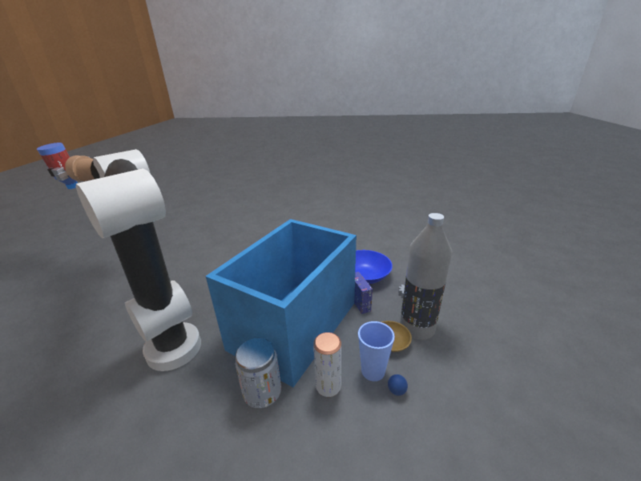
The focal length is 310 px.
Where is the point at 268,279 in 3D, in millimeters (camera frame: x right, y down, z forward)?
(-136, 101, 809)

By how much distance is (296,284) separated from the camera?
94.7 centimetres

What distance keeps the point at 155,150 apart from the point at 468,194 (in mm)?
2386

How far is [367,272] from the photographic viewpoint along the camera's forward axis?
39.21 inches

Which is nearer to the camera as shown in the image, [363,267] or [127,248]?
[127,248]

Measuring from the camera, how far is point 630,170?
179.7cm

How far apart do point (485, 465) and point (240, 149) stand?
96.64 inches

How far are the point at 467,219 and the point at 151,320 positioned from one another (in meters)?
1.207

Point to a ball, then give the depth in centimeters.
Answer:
[397,385], 61.5 centimeters

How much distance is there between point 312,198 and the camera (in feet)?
5.134

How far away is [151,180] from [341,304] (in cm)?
50.5

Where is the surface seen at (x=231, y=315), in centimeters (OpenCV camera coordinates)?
(-18.8, 15.8, 65.5)

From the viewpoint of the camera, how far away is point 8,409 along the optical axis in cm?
63.2

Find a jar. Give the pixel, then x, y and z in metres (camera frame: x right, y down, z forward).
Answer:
(258, 373), at (-0.113, 0.242, 0.569)

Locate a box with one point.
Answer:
(362,294)

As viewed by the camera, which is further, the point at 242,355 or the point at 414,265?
the point at 414,265

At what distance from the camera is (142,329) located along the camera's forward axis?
0.625 meters

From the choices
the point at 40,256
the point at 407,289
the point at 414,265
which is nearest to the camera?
the point at 414,265

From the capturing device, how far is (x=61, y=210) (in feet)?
4.996

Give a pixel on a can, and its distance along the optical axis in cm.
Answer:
(328, 364), 58.2 cm

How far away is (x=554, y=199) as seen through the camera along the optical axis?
4.824ft
